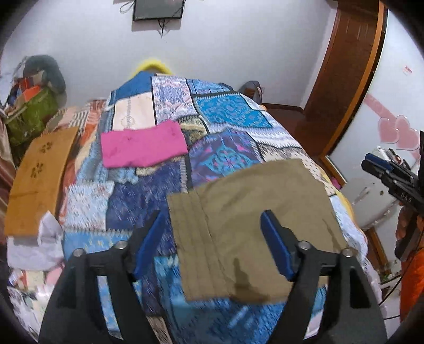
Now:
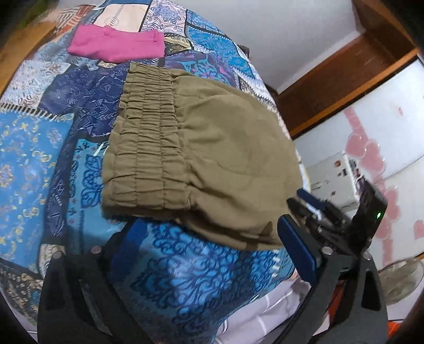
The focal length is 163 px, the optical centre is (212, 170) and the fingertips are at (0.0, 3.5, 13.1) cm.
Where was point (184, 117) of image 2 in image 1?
[218, 238]
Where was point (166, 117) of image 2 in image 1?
[206, 243]
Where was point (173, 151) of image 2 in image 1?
[216, 270]
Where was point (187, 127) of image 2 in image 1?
[222, 244]
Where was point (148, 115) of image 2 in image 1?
[195, 246]
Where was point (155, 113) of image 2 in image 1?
[199, 243]
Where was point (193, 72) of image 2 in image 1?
[216, 167]
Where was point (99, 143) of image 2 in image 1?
[168, 256]
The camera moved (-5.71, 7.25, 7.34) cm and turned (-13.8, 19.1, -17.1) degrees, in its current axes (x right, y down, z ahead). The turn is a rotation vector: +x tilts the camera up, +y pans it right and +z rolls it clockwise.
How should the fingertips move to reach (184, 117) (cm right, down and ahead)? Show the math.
In image 1: (218, 238)
Lens distortion: too large to triangulate
Estimated depth ≈ 14.0 cm
Right of the camera ≈ -2.6 cm
Down from the camera ≈ -4.7 cm
From the fingertips = (right, down, depth) - fingertips = (-2.6, -4.7, 14.0) - (0.0, 3.5, 13.1) = (-2.6, -8.2, 0.9) cm
Between the fingers? no
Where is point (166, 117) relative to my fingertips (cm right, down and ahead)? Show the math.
In image 1: (206, 243)
Lens distortion: too large to triangulate
Estimated depth ≈ 12.8 cm
Right of the camera ≈ -3.9 cm
Down from the camera ≈ -4.5 cm
From the fingertips = (right, down, depth) - fingertips = (-3.9, -4.5, 12.8) - (0.0, 3.5, 13.1) = (-3.9, -8.0, -0.3) cm
Between the fingers? no
